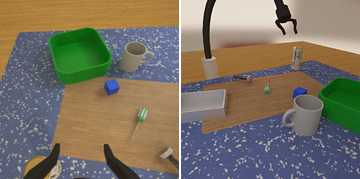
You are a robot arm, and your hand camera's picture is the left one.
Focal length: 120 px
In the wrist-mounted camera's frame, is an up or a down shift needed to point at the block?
up
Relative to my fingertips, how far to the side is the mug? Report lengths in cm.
right: 18.5
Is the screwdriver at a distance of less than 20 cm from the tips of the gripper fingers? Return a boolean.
false
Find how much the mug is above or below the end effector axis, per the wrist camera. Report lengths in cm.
up: 14.5
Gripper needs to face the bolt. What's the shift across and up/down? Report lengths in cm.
right: 22.6, then down: 10.5
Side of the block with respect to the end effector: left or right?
right
